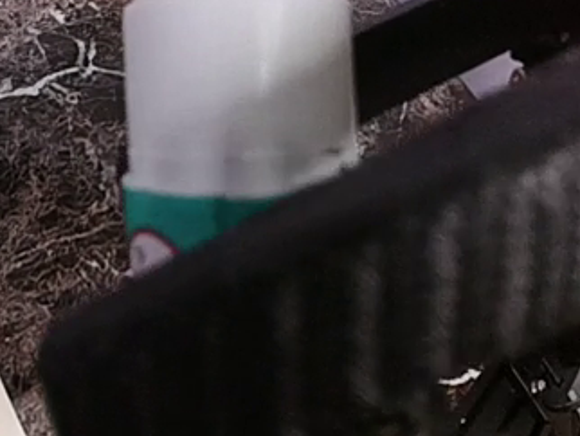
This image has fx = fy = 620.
farther object (the spot at x=541, y=29 | the spot at x=17, y=429) ... spot at x=17, y=429
closest between the spot at x=319, y=312 and the spot at x=62, y=92 ... spot at x=319, y=312
distance from camera to the spot at x=427, y=112 (cm) ... 56
foreground pick, the spot at x=74, y=2 vs the spot at x=521, y=175 ... spot at x=521, y=175
the spot at x=541, y=29 distance from the spot at x=17, y=429 (cm) ... 27
